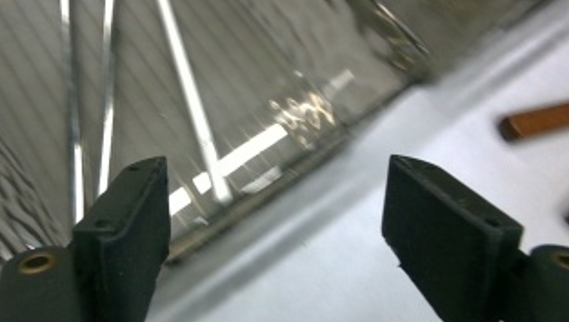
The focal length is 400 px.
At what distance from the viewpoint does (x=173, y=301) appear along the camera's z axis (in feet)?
0.577

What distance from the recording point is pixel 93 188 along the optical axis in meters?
0.184

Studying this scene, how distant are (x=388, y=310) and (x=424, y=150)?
8.7 centimetres

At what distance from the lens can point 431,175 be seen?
0.302 ft

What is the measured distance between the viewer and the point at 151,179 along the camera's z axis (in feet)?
0.283

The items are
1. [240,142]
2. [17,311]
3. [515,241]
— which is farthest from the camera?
[240,142]

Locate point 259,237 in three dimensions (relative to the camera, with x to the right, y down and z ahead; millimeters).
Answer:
(-13, 37, 192)

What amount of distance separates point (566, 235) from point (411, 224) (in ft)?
0.564

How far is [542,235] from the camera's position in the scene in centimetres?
21.7

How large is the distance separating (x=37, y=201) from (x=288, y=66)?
0.478 ft

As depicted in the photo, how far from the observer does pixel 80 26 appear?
211 mm

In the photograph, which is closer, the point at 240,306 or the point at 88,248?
the point at 88,248

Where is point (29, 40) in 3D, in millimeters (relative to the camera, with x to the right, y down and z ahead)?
(-141, -66, 204)

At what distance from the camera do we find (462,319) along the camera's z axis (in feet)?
0.263

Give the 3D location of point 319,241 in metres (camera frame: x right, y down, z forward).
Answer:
(0.016, 0.039, 0.197)

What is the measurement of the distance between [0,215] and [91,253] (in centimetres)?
7.8

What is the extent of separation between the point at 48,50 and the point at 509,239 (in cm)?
22.7

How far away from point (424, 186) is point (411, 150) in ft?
0.455

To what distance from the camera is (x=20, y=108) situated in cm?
19.1

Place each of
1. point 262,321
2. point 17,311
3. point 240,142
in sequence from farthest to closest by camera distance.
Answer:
point 240,142
point 262,321
point 17,311

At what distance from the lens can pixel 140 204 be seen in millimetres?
76
